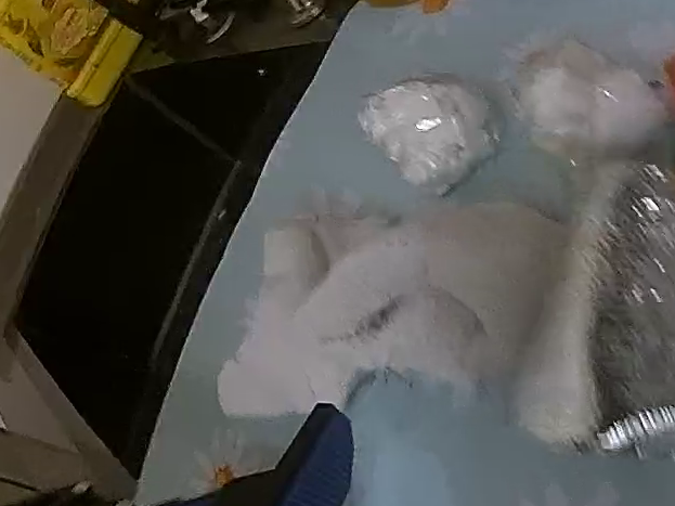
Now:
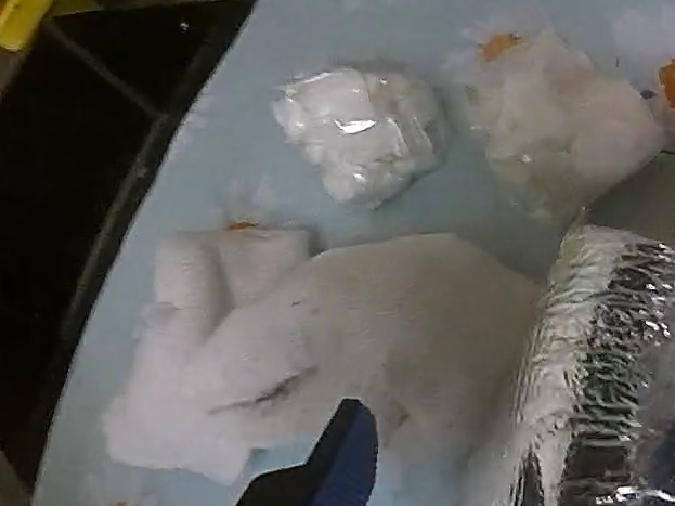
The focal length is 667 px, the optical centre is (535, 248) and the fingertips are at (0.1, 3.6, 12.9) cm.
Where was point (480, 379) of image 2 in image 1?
[529, 300]
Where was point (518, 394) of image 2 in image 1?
[555, 312]
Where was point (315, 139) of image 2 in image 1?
[395, 138]
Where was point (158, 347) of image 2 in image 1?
[269, 308]
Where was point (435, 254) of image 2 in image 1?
[492, 212]
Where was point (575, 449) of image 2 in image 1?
[601, 349]
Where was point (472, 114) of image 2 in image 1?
[517, 106]
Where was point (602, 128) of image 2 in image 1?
[615, 106]
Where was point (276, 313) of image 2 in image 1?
[371, 261]
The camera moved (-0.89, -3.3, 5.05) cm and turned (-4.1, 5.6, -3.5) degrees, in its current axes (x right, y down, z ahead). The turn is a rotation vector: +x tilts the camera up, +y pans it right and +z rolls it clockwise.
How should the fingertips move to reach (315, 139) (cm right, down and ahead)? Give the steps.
In image 1: (395, 138)
Lens distortion: small
With the camera's turn undone = (395, 138) rotated by (4.1, -5.6, 3.5) degrees = (331, 74)
Parallax in y = 74 − 139 = -65 px
Pixels from centre = 74 − 248 = -174 px
Depth = (focal length × move down − pixels from centre × move ahead) ÷ parallax = (667 × (-3.3) − (-174) × 5.05) ÷ (-65) = (-2201.1 − (-878.7)) ÷ (-65) = -1322.4 ÷ (-65) = 20.3 cm
Right of the camera ≈ -7.0 cm
Down from the camera ≈ -3.5 cm
From the fingertips = (right, down, depth) − fingertips = (-7.0, -3.5, 20.3) − (0.1, 3.6, 12.9) = (-7.1, -7.1, 7.4) cm
Is that point where the fingertips would close? no
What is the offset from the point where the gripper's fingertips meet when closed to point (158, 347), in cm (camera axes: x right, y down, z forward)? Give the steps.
In image 1: (269, 308)
Lens distortion: too large to triangulate
Depth ≈ 18.7 cm
Right of the camera ≈ -12.1 cm
Down from the camera ≈ 3.1 cm
From the fingertips = (right, down, depth) − fingertips = (-12.1, 3.1, 18.7) − (0.1, 3.6, 12.9) = (-12.2, -0.5, 5.8) cm
Is that point where the fingertips would close? no
